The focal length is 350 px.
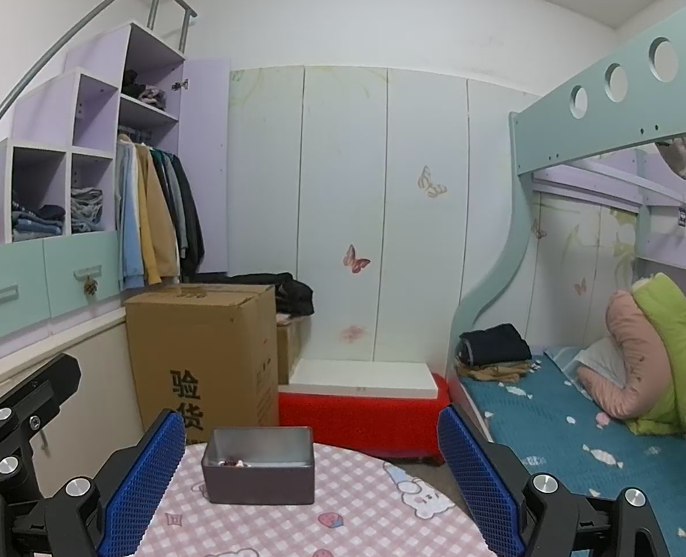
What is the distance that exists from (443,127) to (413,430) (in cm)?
140.4

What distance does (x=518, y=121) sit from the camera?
4.765ft

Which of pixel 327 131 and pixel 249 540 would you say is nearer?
pixel 249 540

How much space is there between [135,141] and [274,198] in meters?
0.756

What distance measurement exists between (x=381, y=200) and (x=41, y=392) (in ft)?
5.354

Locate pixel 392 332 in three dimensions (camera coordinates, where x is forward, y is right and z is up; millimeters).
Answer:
(1733, 247, -264)

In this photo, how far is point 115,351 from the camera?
97.6 cm

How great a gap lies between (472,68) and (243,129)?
1.212 m

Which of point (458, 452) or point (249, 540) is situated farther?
point (249, 540)

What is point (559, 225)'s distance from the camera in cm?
158.5

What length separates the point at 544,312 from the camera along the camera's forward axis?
1652 millimetres

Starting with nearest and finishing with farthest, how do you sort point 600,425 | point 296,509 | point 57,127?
1. point 296,509
2. point 57,127
3. point 600,425

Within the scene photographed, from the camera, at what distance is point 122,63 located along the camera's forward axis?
102.2cm

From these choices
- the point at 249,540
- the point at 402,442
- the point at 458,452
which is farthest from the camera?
the point at 402,442

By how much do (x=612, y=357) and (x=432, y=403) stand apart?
33.40 inches

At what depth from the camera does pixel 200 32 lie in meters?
1.533

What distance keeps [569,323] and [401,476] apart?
65.37 inches

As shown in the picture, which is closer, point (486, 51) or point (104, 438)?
point (104, 438)

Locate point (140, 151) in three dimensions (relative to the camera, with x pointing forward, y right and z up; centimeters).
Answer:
(117.6, -77.6, 52.6)

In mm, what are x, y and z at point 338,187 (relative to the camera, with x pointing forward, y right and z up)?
(1647, -15, 431)

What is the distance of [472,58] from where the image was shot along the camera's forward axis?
1.514 m

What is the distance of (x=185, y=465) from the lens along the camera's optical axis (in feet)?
1.470

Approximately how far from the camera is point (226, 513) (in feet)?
1.181
